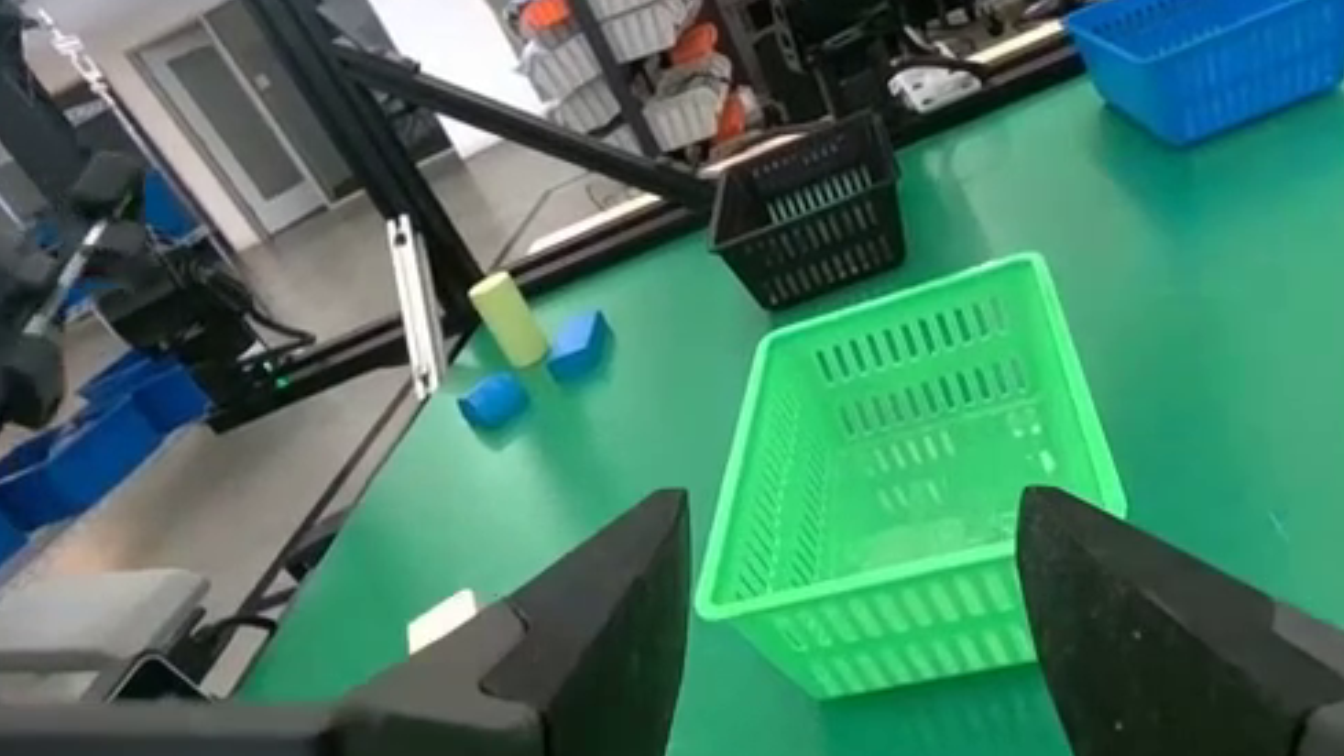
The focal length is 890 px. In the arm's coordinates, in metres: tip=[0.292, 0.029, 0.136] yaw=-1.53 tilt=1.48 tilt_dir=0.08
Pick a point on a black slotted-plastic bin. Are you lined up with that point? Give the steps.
Black slotted-plastic bin: at (781, 254)
Going straight down, the gripper lands: below the picture
Gap right in the picture ≈ -0.039 m
Gap up in the picture ≈ 0.361 m
Picture right, in the arm's axes = (cos(yaw), sin(yaw)) = (cos(-1.53), sin(-1.53)) = (0.041, -0.999)
Picture up, in the arm's axes = (-sin(yaw), cos(yaw)) = (0.999, 0.041)
Move = gap right * picture right + gap up * picture up = -0.039 * (0.041, -0.999) + 0.361 * (0.999, 0.041) = (0.359, 0.054) m
New position = tip + move = (0.292, 0.029) + (0.359, 0.054) = (0.651, 0.083) m
Distance to move = sqrt(0.359^2 + 0.054^2) = 0.363 m
Lined up (within 0.02 m)? 0.363 >= 0.02, so no
